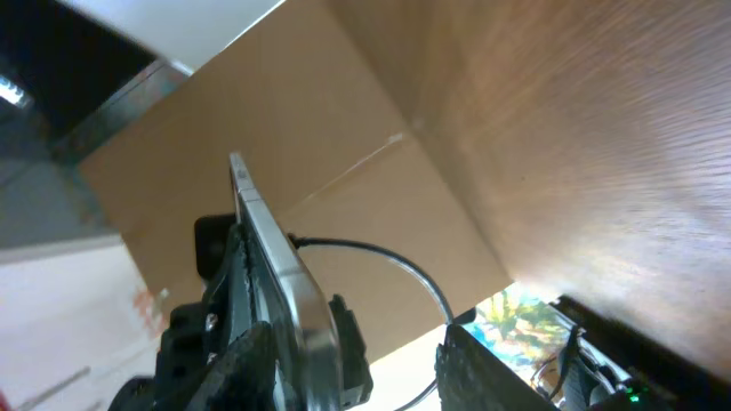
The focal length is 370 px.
> Camera-to-spot at x=86, y=369 range?
93.7 inches
> Depth estimate for the spot at x=677, y=176, please.
5.9 inches
> Are the camera and the spot at x=46, y=222 less than 110 inches apart? (Y/N)
Y
> In this picture, how far from the camera is the spot at x=507, y=57?
8.8 inches
> Which object, the spot at x=98, y=166 or the spot at x=371, y=75, has more distance to the camera?
The spot at x=98, y=166
> How far is the spot at x=677, y=176 located from the spot at x=86, y=369?
123.4 inches
